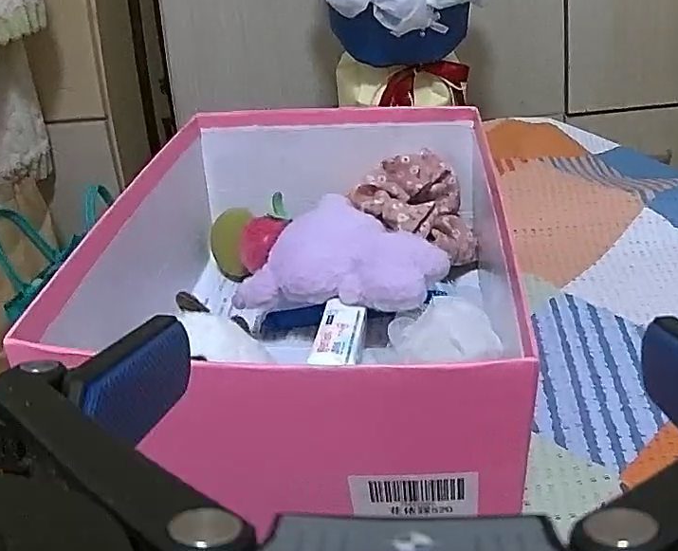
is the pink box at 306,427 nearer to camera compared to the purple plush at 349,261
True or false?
True
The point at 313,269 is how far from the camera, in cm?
40.0 cm or so.
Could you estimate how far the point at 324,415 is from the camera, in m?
Close to 0.252 m.
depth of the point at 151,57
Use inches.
49.8 in or so.
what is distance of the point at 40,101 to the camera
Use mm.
Depth: 1320 mm.
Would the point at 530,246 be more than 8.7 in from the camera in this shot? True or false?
True
